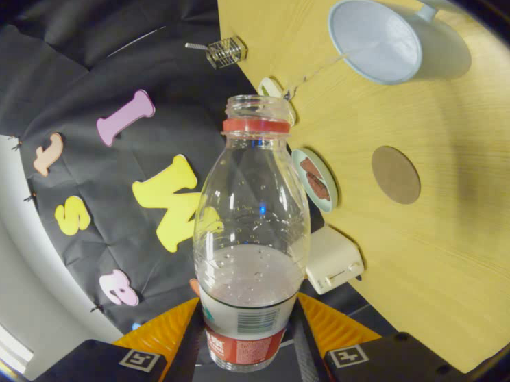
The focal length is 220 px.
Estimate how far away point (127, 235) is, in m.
0.91
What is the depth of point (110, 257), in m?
0.95
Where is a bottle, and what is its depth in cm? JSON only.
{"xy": [251, 241], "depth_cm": 9.2}
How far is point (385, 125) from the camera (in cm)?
27.2
